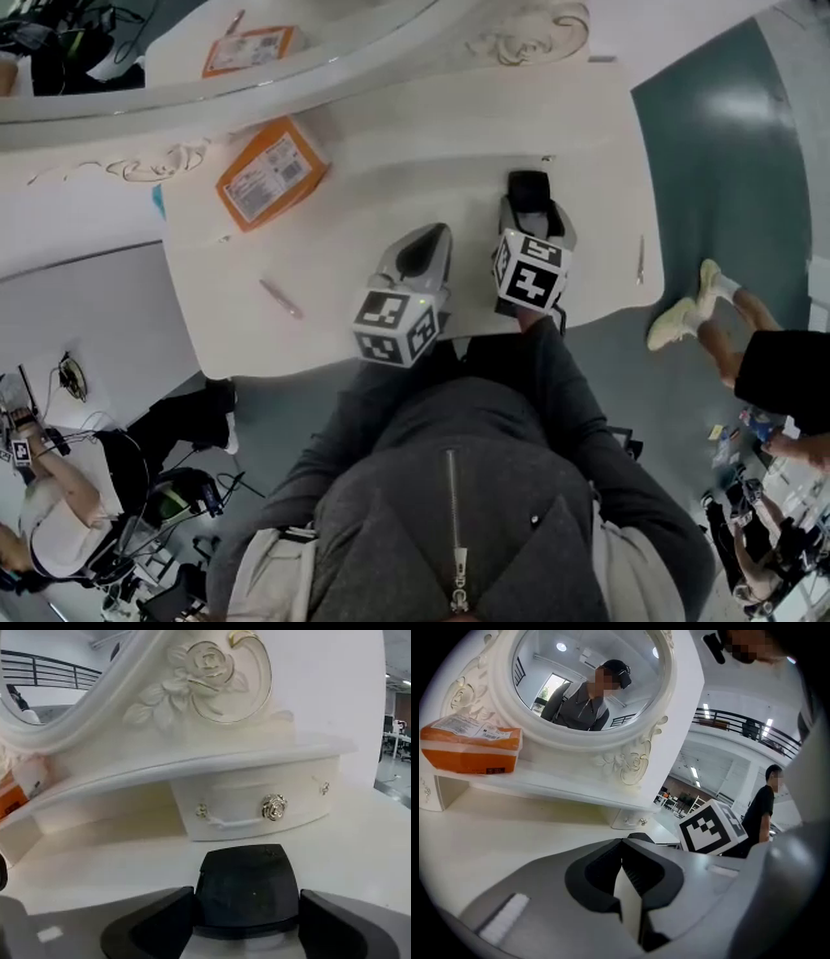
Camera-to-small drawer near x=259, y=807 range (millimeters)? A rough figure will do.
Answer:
142 millimeters
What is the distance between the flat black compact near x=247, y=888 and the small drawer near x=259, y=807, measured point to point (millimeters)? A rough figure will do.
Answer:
77 millimeters
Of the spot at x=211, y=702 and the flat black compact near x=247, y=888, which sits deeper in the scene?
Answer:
the spot at x=211, y=702
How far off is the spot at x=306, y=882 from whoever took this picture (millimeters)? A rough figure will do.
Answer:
99 millimeters
